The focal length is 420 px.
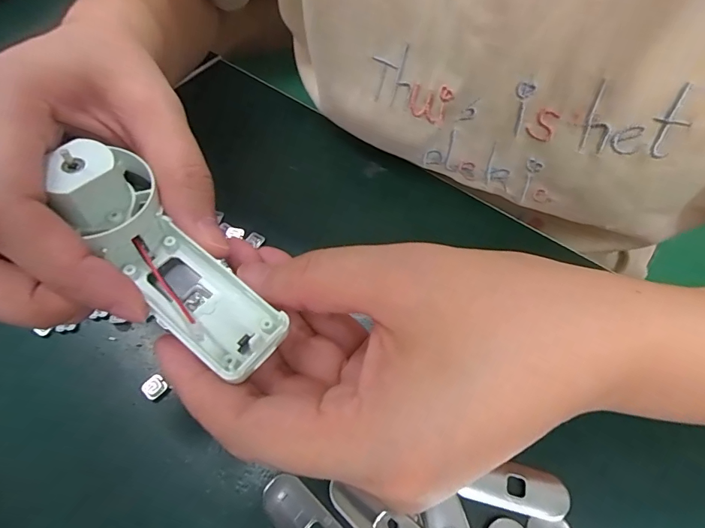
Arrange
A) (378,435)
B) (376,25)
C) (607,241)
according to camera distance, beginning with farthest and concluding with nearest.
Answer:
1. (607,241)
2. (376,25)
3. (378,435)

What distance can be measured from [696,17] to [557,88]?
52 mm

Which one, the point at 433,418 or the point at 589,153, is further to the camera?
the point at 589,153

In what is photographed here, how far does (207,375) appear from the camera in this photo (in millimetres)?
120

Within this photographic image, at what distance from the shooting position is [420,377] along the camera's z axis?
0.319ft

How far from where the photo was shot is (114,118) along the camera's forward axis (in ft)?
0.456

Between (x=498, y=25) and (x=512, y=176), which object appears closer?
(x=498, y=25)

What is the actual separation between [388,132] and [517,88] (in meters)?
0.077

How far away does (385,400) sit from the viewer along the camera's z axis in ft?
0.316

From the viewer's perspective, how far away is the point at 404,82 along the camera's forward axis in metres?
0.226

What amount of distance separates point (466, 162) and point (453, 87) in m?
0.053

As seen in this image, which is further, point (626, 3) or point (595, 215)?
point (595, 215)

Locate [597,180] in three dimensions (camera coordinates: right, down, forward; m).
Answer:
(0.119, -0.041, 0.205)

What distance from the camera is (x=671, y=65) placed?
0.160 m

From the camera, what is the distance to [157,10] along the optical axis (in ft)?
0.750

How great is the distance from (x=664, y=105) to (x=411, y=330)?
15.3 centimetres

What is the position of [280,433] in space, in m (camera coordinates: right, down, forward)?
(-0.017, 0.041, 0.101)

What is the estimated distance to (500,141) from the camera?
225mm

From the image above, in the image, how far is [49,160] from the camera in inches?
4.72

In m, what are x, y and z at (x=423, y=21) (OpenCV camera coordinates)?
(0.035, -0.117, 0.204)

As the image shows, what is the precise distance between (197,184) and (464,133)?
15.4cm

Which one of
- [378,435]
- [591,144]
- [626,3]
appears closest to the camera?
[378,435]

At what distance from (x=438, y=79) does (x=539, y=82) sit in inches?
1.85
